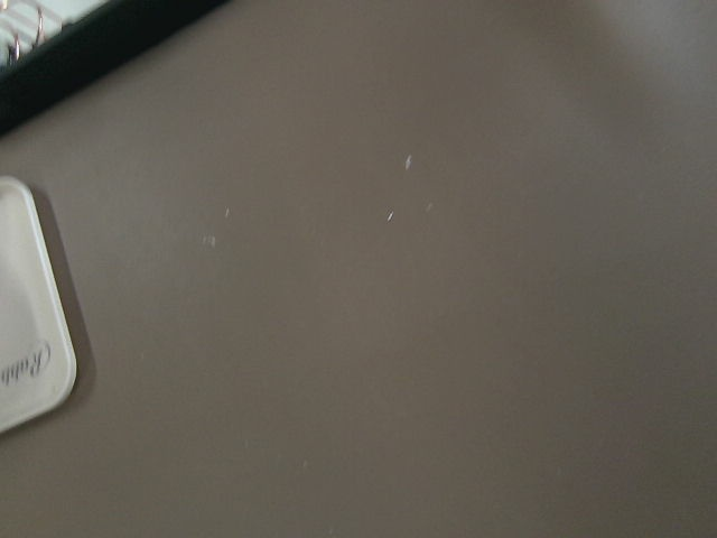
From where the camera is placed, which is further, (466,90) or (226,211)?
(226,211)

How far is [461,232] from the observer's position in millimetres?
355

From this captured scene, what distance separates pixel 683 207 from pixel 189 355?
0.357 metres

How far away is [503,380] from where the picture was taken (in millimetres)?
328

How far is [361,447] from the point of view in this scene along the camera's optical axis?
0.347m

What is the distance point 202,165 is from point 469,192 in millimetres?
228

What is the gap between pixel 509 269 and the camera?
34.0cm

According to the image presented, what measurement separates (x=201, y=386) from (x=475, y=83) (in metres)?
0.302

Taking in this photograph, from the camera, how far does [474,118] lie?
0.369 m

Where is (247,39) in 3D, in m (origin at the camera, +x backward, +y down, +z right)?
(-0.452, -0.202, -0.097)

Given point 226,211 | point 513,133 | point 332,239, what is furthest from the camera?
point 226,211

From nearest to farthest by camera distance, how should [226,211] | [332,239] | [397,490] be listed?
[397,490], [332,239], [226,211]

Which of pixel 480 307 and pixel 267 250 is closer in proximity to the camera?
pixel 480 307

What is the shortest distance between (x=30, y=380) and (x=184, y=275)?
170 millimetres

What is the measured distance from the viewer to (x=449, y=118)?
1.230 feet

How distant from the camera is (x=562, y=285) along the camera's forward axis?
12.90 inches

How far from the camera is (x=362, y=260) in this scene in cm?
37.4

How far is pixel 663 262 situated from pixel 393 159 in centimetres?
18.9

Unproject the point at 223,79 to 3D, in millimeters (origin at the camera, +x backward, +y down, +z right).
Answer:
(-453, -168, -118)

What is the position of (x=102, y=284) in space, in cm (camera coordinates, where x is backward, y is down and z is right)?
(-45.2, 1.1, -22.2)

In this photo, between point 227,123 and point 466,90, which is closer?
point 466,90

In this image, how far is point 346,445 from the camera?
0.351 metres

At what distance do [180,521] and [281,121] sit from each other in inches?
12.39
